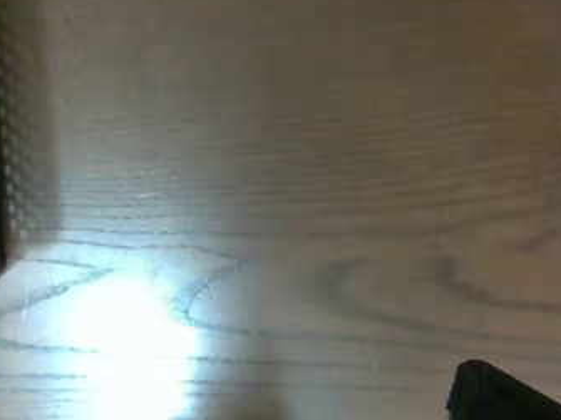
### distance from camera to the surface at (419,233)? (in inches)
I'd say 14.2 in.

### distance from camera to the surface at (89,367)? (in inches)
I'd say 14.2 in.

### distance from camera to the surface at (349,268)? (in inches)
I'd say 14.3 in.

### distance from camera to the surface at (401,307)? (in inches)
I'd say 14.7 in.

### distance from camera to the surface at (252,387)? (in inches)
I'd say 14.8 in.

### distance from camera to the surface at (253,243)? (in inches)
I'd say 13.8 in.

